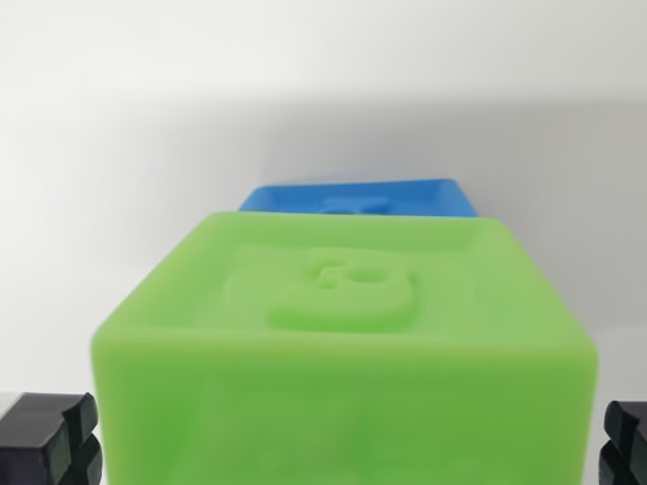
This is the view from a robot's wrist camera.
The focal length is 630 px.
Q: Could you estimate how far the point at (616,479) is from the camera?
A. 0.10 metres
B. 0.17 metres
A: A. 0.10 metres
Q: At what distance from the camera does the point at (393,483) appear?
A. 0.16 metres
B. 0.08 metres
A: B. 0.08 metres
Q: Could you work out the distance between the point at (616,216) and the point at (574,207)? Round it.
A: 0.01 metres.
